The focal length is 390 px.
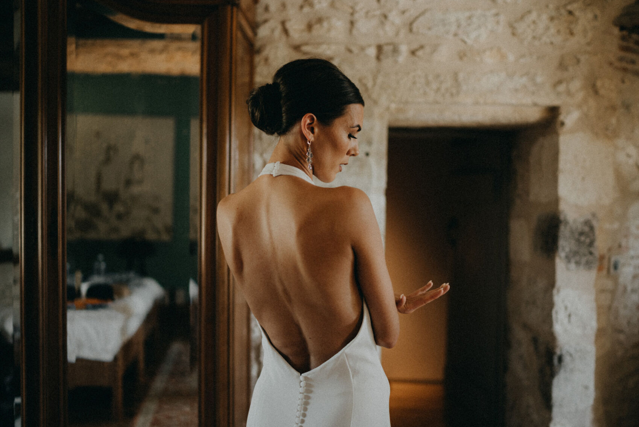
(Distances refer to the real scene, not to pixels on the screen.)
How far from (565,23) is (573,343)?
1.83 m

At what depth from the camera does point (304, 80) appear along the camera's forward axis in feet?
3.48

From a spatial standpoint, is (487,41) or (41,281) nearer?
(41,281)

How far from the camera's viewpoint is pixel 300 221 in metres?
1.02

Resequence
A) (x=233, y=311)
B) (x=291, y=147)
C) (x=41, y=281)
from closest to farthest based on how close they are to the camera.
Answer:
(x=291, y=147) < (x=41, y=281) < (x=233, y=311)

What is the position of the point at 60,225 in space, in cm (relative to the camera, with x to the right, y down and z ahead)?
(-110, 5, 165)

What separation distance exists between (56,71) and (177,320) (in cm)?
126

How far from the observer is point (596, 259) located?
2289mm

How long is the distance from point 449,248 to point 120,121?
267 cm

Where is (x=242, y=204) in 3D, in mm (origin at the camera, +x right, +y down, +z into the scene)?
(-222, -25, 1129)

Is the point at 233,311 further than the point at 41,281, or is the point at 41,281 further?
the point at 233,311

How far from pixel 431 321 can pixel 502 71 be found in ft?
9.09

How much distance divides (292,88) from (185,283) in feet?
4.32

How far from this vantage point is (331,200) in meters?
1.01

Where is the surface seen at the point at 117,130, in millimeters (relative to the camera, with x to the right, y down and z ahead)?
(-1160, -479, 2237)

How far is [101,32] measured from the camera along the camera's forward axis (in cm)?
183

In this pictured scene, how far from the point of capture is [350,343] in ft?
3.58

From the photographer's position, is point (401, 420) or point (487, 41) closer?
point (487, 41)

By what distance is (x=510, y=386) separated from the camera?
104 inches

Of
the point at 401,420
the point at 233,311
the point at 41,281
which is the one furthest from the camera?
the point at 401,420

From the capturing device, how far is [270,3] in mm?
2229

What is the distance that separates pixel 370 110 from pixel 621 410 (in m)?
2.38

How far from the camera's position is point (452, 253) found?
333cm
